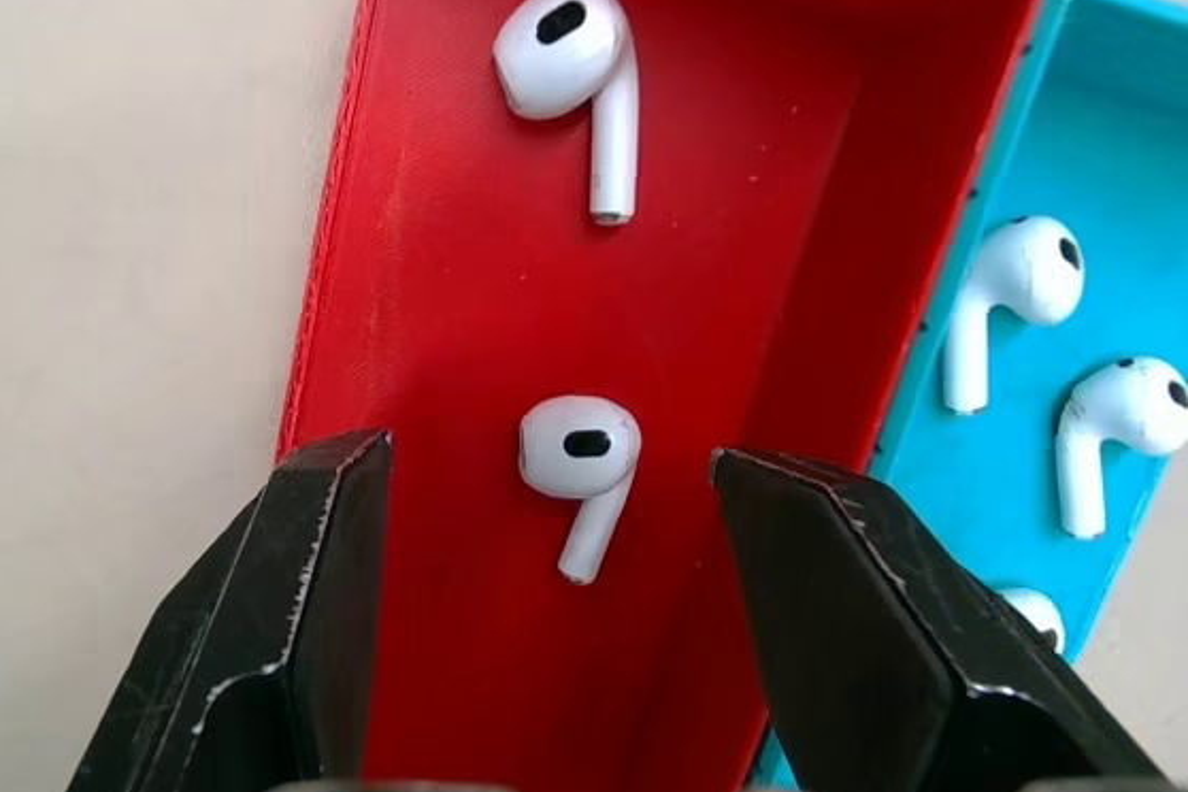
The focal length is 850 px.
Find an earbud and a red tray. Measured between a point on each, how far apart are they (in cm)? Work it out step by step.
Earbud: pixel (565, 47), depth ≈ 10.2 cm
Red tray: pixel (831, 47), depth ≈ 11.5 cm
Offset across the image ≈ 3.8 cm
Depth offset = 11.5 - 10.2 = 1.3 cm
Distance = √(offset across the image² + depth offset²) = √(3.8² + 1.3²) = 4.0 cm
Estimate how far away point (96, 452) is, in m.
0.123
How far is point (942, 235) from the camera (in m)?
0.096
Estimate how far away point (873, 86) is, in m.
0.114
